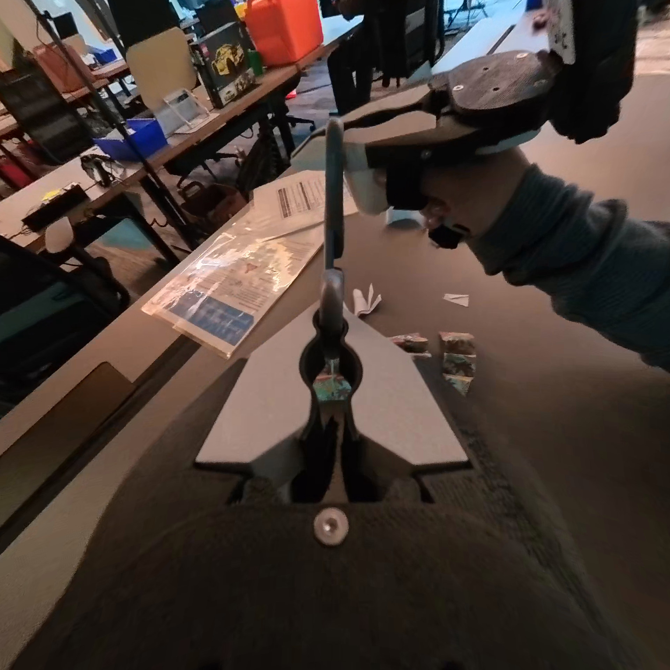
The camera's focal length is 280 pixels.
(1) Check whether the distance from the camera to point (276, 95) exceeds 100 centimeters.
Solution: Yes.
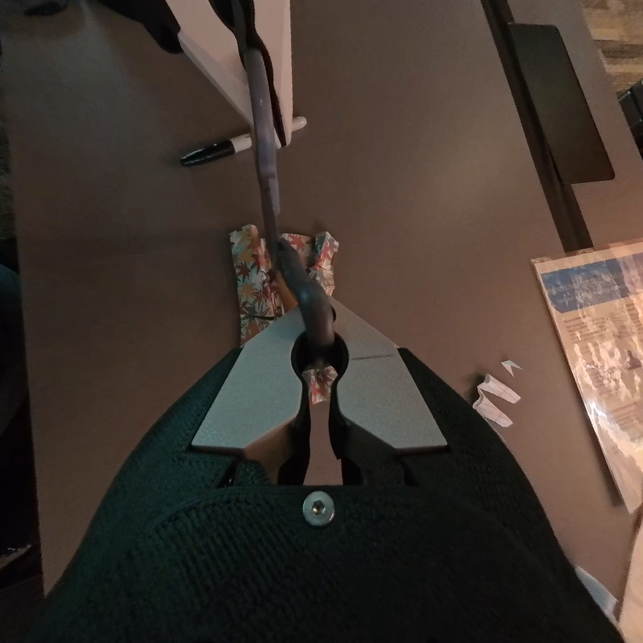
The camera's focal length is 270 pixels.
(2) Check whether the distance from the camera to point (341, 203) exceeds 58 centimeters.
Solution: No.
